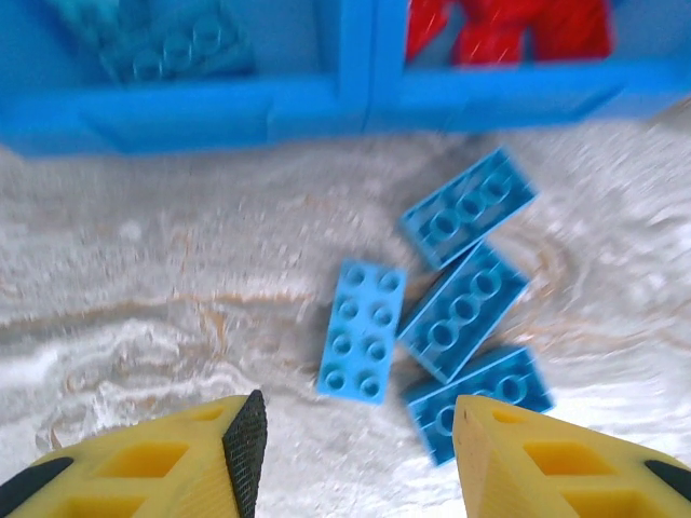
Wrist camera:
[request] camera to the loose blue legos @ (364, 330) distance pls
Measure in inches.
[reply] 7.7
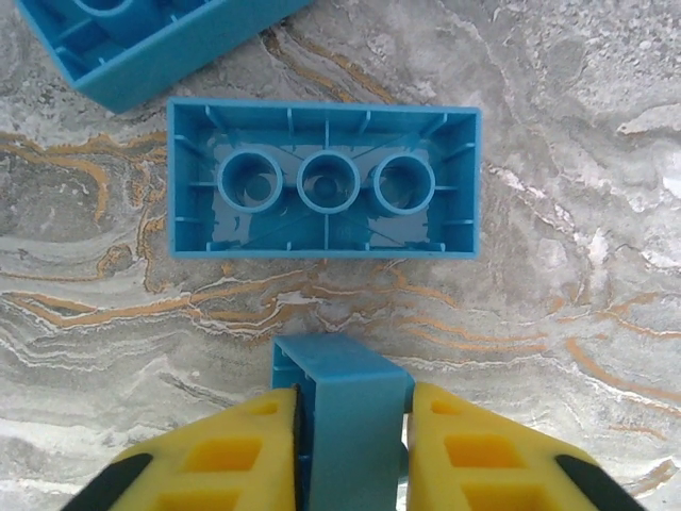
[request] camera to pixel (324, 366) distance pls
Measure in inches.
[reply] 3.3
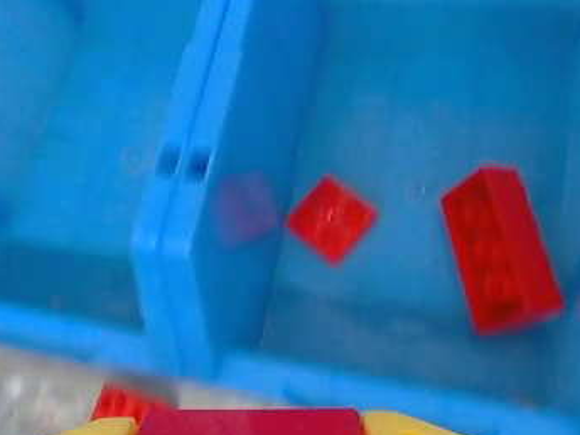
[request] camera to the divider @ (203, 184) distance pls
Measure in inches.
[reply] 8.6
